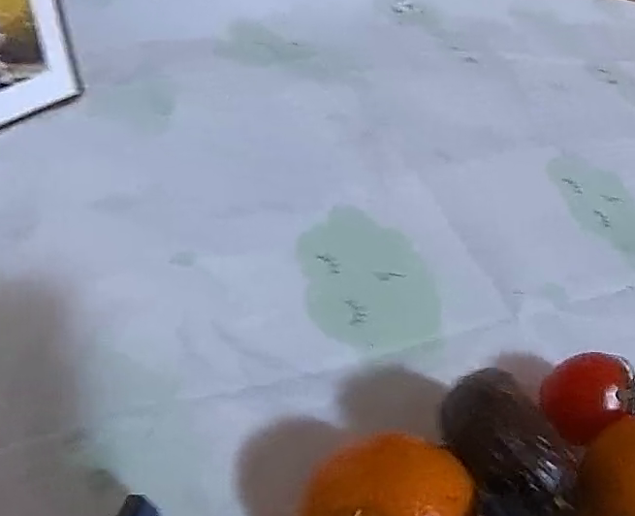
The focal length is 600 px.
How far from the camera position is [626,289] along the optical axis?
202 millimetres

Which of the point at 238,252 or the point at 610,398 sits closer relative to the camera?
the point at 610,398

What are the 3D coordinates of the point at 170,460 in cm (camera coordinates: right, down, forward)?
(-3.8, 5.1, 14.2)

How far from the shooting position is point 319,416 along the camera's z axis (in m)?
0.156

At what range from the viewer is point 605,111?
0.312 m

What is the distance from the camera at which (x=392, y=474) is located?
109 millimetres

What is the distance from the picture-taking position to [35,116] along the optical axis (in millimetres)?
265

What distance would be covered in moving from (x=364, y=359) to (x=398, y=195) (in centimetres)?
8.1

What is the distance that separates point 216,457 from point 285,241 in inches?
3.32

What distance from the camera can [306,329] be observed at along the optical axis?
178 mm

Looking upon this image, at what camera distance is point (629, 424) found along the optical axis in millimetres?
123

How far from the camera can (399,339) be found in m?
0.178

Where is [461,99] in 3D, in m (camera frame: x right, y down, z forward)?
(0.073, -0.083, 0.294)

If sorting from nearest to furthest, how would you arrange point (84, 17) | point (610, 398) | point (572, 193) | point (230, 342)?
point (610, 398), point (230, 342), point (572, 193), point (84, 17)

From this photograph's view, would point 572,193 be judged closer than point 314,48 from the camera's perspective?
Yes

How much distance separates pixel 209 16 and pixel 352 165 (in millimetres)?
171

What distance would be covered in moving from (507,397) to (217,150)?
0.536ft

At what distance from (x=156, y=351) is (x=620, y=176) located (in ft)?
0.740

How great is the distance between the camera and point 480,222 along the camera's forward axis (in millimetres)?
222

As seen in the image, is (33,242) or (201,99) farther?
(201,99)

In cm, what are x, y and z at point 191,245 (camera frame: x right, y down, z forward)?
(-4.3, -0.5, 20.2)

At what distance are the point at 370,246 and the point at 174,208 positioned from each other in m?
0.073

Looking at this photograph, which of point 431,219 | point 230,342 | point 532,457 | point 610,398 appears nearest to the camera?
point 532,457
